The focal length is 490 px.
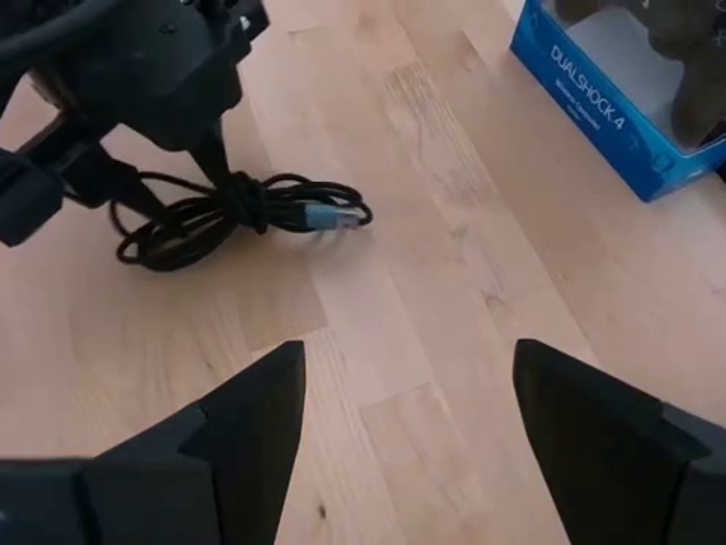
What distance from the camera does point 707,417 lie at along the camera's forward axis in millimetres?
269

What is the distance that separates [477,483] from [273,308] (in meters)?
0.146

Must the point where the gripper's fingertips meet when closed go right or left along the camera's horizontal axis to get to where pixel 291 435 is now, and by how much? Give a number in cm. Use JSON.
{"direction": "left", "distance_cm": 2.3}

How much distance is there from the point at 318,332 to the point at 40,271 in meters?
0.171

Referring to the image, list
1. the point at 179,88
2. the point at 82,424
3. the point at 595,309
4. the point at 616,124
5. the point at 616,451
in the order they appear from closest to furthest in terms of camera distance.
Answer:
the point at 616,451 < the point at 179,88 < the point at 82,424 < the point at 595,309 < the point at 616,124

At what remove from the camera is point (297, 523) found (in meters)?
0.236

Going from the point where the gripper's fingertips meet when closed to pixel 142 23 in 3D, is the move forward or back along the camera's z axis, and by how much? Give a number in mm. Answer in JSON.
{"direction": "forward", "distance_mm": 73}

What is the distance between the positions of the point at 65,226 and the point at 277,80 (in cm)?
18.0

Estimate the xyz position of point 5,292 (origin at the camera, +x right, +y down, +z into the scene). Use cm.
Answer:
(-20.9, 1.2, 28.2)

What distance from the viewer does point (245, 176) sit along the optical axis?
284mm

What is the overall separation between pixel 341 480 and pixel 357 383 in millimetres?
50

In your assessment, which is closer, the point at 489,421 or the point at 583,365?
the point at 583,365

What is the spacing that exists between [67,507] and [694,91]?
348 mm

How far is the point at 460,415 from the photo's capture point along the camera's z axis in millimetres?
264

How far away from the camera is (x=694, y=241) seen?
321mm

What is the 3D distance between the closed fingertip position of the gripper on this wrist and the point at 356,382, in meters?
0.166

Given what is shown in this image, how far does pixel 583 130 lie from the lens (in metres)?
0.358

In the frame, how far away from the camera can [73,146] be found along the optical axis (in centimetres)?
21.7

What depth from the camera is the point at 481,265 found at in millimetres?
306

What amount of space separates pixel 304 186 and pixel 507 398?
17.2cm

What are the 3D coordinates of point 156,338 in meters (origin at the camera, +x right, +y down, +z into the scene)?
(-0.117, 0.037, 0.275)

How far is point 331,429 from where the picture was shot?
257 mm

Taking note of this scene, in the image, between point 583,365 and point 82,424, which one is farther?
point 82,424

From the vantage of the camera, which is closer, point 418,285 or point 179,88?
point 179,88

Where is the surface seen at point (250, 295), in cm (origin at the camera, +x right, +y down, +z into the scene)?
(-6.7, 1.4, 28.9)

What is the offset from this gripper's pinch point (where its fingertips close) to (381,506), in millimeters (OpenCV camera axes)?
(-1, 97, 132)

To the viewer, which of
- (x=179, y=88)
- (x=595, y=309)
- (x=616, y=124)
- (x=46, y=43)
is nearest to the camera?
(x=46, y=43)
